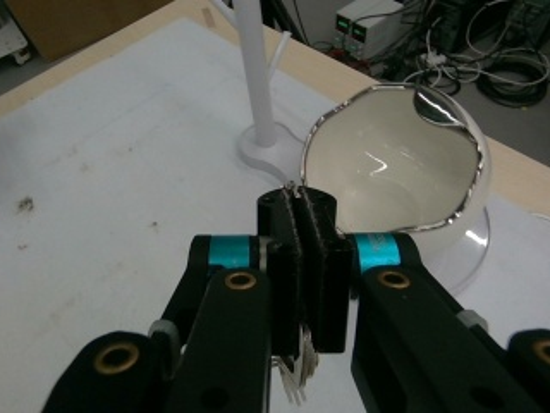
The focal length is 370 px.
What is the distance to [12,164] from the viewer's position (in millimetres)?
432

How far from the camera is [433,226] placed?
0.785 ft

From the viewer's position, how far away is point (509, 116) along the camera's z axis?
1.296 m

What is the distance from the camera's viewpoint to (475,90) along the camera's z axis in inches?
54.11

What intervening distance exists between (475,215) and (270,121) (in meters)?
0.201

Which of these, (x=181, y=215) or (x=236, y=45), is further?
(x=236, y=45)

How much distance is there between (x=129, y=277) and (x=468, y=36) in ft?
5.201

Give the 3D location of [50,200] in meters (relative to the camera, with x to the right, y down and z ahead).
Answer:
(-0.246, -0.007, 0.394)

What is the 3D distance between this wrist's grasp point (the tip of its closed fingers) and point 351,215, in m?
0.232

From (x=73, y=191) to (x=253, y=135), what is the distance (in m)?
0.208

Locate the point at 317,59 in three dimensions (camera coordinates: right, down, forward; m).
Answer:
(0.057, -0.203, 0.518)

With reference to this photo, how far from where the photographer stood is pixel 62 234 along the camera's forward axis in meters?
0.367

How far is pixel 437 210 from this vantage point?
308 millimetres

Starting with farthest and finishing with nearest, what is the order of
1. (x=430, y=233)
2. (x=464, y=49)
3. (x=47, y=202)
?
1. (x=464, y=49)
2. (x=47, y=202)
3. (x=430, y=233)

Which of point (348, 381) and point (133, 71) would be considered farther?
point (133, 71)

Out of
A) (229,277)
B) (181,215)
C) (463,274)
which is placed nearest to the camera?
(229,277)

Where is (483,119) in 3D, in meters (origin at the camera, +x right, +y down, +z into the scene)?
(0.703, -0.293, 1.296)

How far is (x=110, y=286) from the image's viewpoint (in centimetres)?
33.1

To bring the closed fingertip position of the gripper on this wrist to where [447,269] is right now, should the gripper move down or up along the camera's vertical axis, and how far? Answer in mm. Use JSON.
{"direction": "down", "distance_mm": 43}

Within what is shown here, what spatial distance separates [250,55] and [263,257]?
0.261m

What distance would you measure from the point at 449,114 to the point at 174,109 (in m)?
0.324

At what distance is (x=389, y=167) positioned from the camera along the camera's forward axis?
0.339m

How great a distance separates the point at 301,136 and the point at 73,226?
258mm

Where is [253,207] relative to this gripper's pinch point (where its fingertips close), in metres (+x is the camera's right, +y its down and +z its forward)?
(-0.024, -0.006, 0.254)

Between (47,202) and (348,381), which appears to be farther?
(47,202)

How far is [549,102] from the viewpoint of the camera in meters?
1.313

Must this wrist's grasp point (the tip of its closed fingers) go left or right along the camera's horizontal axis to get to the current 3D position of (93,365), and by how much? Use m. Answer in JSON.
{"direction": "left", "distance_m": 0.028}
